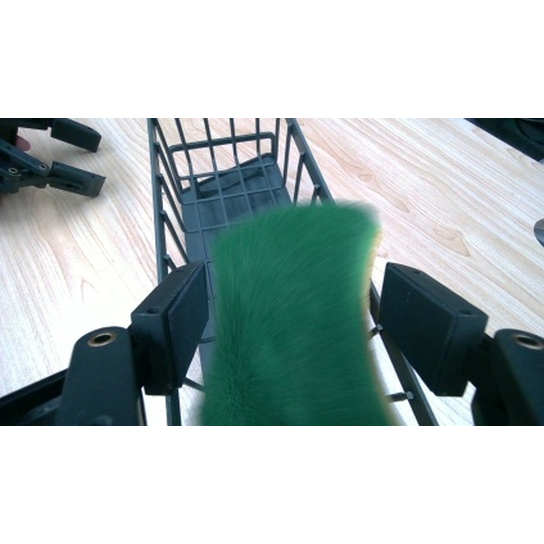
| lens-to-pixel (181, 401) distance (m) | 0.194 |
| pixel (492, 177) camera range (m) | 0.299 |
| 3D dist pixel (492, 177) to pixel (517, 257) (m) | 0.101 |
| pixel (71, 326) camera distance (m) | 0.213 |
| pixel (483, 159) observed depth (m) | 0.311 |
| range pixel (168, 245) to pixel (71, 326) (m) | 0.098 |
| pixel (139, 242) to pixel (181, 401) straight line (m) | 0.141 |
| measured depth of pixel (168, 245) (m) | 0.251 |
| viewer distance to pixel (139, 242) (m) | 0.250 |
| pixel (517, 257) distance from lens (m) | 0.252 |
